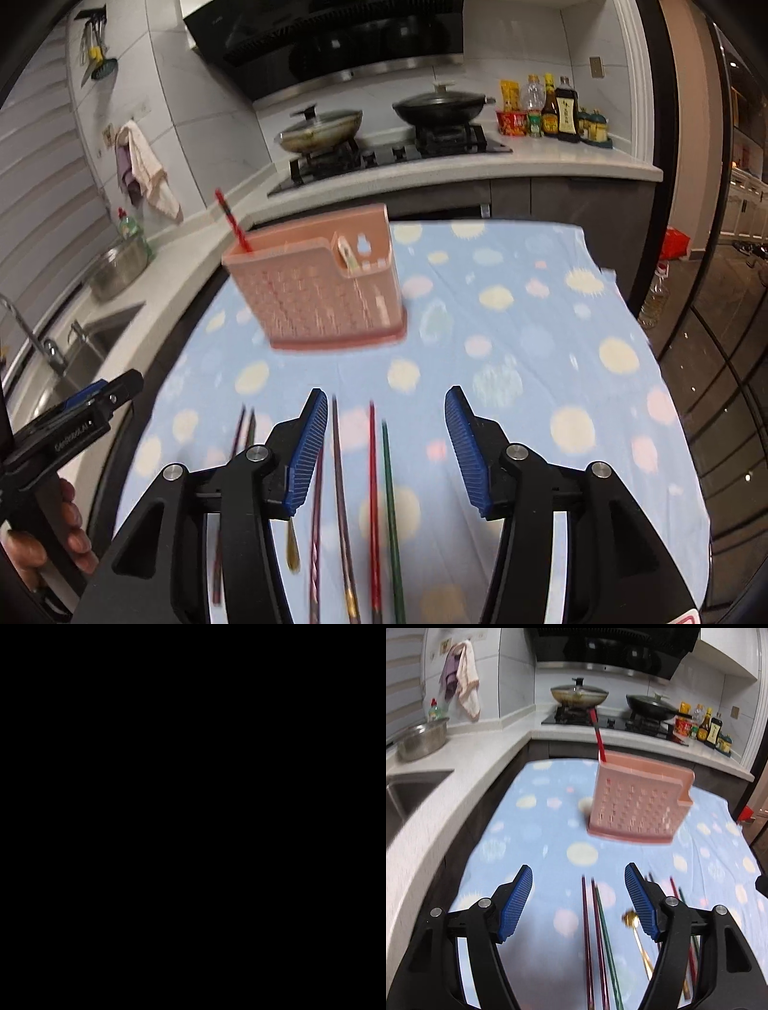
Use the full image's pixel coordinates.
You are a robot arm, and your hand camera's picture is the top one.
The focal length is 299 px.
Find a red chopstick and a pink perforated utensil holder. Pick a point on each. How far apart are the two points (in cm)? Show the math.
Red chopstick: pixel (232, 226), depth ≈ 32.1 cm
Pink perforated utensil holder: pixel (317, 289), depth ≈ 30.2 cm
Gap across the image ≈ 14.6 cm
Depth gap = 32.1 - 30.2 = 1.9 cm
Distance = √(gap across the image² + depth gap²) = √(14.6² + 1.9²) = 14.7 cm
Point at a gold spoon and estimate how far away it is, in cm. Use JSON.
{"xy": [293, 543], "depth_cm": 19.9}
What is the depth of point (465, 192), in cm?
72.1
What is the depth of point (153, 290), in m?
0.530
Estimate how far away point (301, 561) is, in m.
0.185
